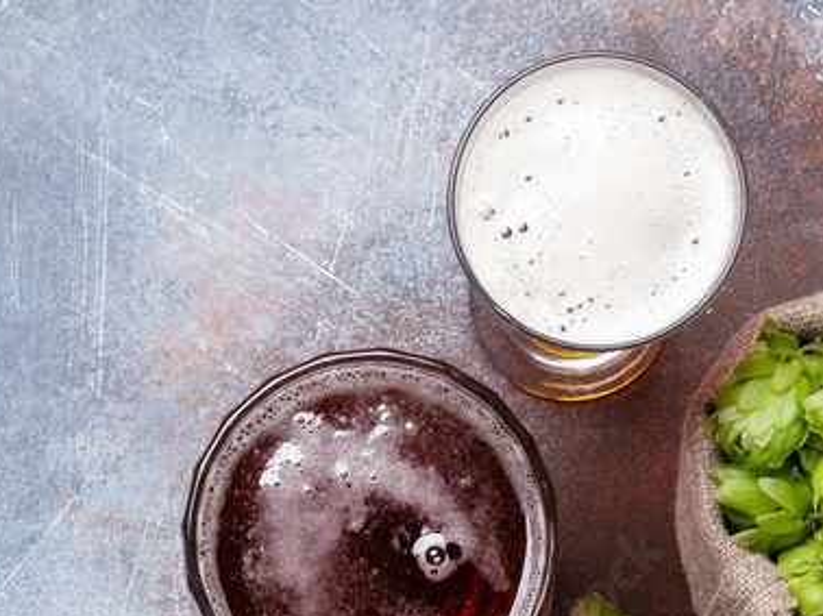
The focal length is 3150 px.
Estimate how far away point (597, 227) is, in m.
0.831
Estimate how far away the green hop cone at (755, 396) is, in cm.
82.4
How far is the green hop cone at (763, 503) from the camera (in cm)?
82.4
